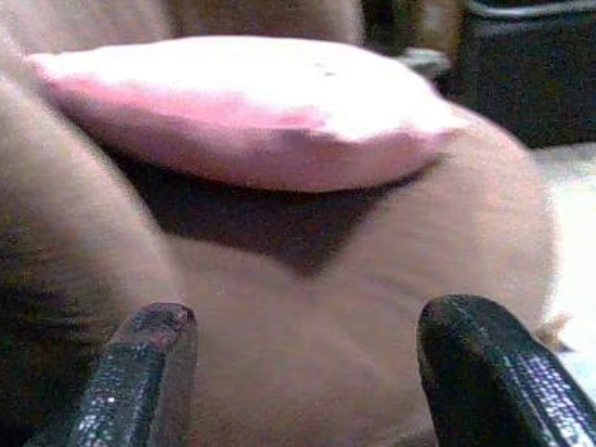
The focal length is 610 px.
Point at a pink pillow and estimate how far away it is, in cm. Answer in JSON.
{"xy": [263, 113], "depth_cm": 50.4}
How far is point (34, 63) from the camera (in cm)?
62.9
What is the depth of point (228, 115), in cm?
52.5
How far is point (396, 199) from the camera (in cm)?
59.7
